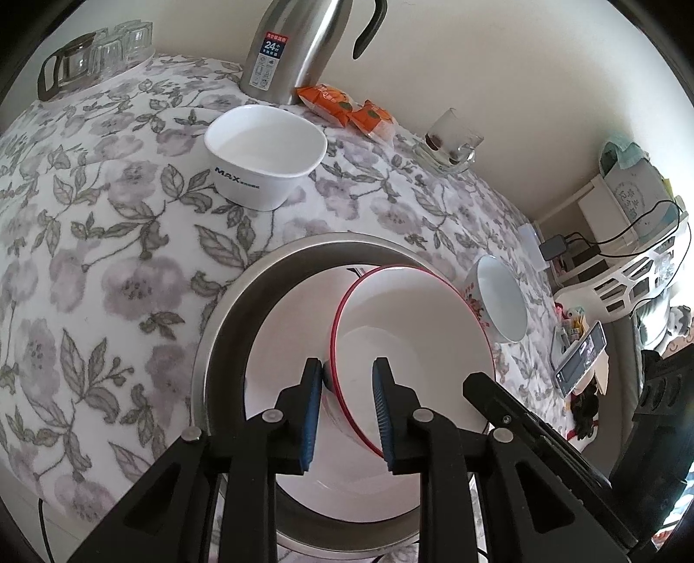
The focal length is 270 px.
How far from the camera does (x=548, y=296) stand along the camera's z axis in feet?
1.593

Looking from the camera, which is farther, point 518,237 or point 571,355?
point 518,237

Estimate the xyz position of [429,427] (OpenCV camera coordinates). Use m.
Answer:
(0.025, 0.039, 0.071)

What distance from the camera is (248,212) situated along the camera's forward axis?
0.768 ft

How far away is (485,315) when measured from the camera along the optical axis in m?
0.255

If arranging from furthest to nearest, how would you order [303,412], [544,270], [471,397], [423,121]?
[544,270] > [423,121] > [471,397] > [303,412]

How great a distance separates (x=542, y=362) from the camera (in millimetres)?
377

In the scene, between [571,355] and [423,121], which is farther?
[423,121]

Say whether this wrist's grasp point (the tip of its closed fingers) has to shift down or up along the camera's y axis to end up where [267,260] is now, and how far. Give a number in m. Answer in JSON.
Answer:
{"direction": "up", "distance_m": 0.057}

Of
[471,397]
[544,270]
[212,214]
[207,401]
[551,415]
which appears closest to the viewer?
[207,401]

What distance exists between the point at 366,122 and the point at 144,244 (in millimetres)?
343

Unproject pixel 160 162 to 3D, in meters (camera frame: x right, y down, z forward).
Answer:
(-0.198, -0.145, 0.206)

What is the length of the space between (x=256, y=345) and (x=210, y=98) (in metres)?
0.376

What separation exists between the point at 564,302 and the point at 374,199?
0.551 metres

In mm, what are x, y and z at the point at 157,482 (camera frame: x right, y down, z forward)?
(-50, 49, 44)

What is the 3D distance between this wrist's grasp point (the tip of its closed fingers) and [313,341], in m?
0.036

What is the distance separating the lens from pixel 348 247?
188 mm

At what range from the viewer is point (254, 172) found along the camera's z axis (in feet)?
0.588

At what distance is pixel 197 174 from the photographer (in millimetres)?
222

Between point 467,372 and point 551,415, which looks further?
point 551,415

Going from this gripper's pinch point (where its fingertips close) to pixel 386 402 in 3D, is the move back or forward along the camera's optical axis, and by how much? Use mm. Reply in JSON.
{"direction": "back", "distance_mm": 42}

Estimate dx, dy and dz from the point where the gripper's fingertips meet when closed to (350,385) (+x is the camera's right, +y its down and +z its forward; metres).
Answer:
(0.003, 0.023, 0.037)

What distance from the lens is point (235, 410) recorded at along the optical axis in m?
0.120

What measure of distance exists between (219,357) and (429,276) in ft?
0.431

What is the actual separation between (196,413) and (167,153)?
0.270 m

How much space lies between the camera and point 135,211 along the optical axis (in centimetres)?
18.0

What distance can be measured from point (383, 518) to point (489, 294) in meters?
0.294
